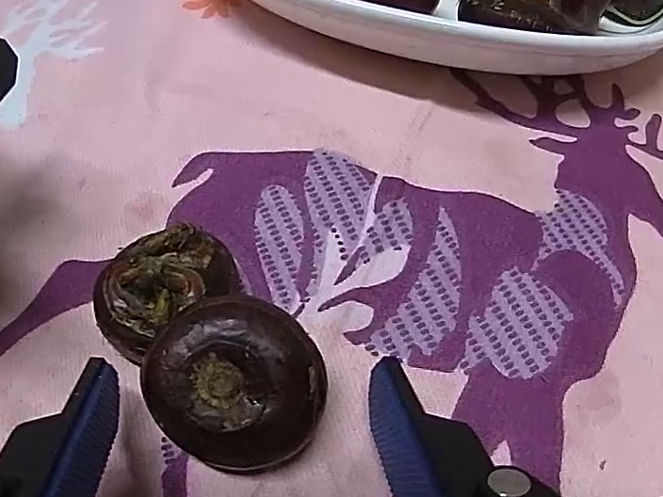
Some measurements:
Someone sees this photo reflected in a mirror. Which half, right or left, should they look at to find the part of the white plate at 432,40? left
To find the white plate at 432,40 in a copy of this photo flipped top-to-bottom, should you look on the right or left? right
